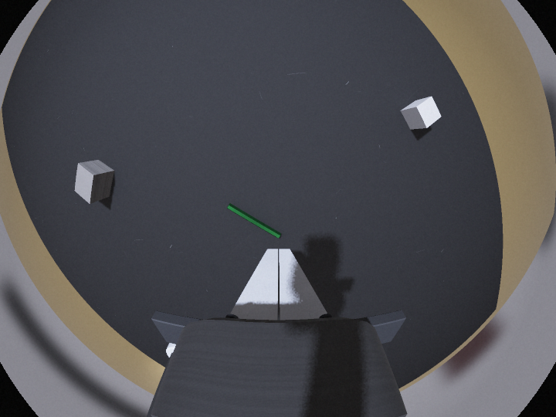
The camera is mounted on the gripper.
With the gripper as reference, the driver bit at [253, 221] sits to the left.
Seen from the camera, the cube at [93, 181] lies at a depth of 16.8 centimetres.
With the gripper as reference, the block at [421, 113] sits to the right.
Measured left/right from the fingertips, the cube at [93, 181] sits 23.0 centimetres left.
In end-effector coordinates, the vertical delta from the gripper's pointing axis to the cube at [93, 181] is 5.1 centimetres up.
